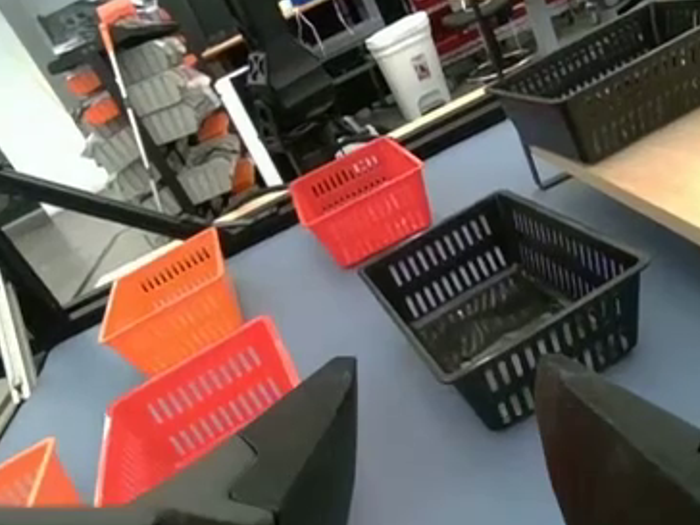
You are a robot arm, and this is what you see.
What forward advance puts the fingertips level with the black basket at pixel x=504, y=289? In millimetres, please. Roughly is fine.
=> 282 mm
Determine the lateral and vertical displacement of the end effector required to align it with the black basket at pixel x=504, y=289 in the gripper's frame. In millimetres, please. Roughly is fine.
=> 67 mm right, 97 mm down
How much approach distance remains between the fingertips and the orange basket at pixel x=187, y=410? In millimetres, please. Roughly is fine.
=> 238 mm
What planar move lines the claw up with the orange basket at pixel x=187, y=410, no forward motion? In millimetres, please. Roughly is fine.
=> 134 mm left, 161 mm down
